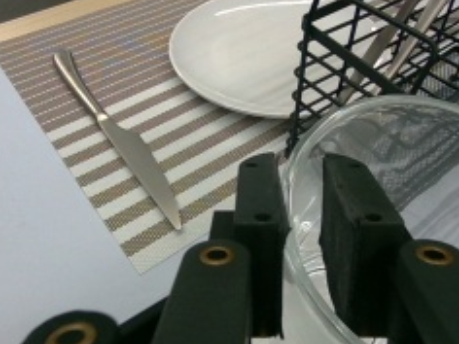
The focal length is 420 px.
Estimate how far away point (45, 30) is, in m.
0.421
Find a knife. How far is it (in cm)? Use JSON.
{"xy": [131, 146], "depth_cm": 31.4}
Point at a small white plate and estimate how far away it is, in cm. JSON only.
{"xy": [236, 37], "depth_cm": 40.9}
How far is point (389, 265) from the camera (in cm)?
7.8
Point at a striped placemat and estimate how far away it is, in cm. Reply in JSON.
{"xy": [201, 137], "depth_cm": 32.9}
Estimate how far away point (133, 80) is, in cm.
37.1
